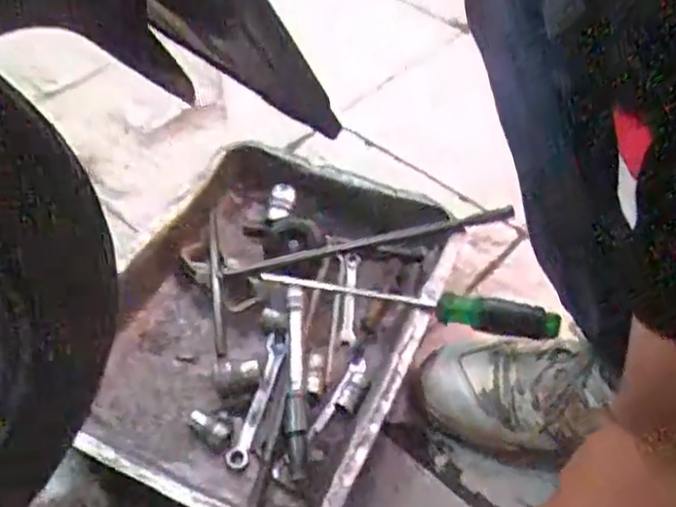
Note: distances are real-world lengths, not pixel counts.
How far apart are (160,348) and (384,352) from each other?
0.702 feet

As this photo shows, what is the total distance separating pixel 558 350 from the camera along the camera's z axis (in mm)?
600

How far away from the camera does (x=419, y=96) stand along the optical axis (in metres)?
1.143

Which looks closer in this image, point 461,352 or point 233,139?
point 461,352

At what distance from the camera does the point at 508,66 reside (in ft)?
1.423

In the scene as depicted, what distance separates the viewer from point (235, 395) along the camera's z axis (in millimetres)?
643

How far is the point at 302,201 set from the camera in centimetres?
75.1

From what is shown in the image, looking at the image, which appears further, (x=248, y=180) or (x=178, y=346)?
(x=248, y=180)

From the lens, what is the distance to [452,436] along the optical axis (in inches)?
24.29

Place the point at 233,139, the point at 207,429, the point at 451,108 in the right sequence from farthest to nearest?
the point at 451,108 > the point at 233,139 > the point at 207,429

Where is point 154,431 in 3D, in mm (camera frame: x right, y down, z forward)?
(-162, 156, 615)

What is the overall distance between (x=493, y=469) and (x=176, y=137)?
1.655ft

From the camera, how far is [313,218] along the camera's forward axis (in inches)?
29.89

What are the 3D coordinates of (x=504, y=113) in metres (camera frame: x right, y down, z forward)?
(0.108, -0.091, 0.453)

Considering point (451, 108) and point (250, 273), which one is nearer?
point (250, 273)

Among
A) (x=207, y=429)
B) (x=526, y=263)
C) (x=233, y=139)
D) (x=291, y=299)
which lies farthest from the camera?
(x=233, y=139)

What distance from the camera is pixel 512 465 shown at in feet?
1.970

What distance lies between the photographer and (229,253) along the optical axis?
75.9cm

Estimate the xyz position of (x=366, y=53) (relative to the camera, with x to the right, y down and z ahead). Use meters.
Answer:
(0.044, -0.308, 1.075)

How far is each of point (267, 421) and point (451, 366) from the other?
0.557ft

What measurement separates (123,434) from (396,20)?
0.757m

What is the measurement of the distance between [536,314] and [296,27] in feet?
1.988

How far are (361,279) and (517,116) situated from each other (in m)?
0.319
